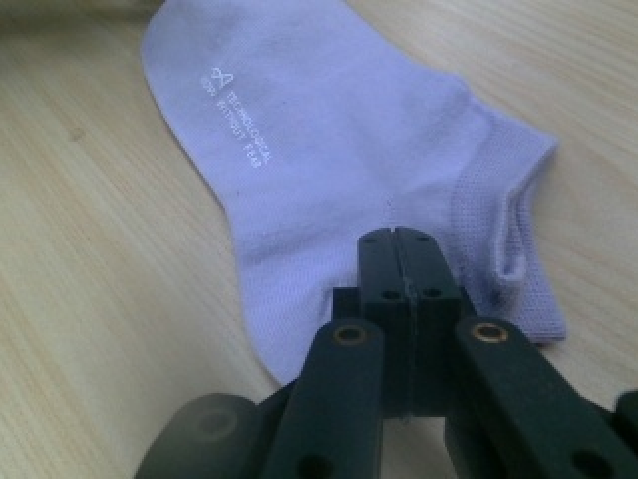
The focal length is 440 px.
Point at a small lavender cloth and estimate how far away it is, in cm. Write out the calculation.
Pixel: (343, 142)
Edges: (215, 193), (554, 141)
Size in pixels = sqrt((554 - 215)^2 + (193 - 141)^2) = 343 px
Physical size: about 10.3 cm
Depth = focal length * physical size / size in pixels = 440 * 10.3 / 343 = 13.2 cm
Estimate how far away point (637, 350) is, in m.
0.104
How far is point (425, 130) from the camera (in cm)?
12.4
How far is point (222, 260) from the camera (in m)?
0.120
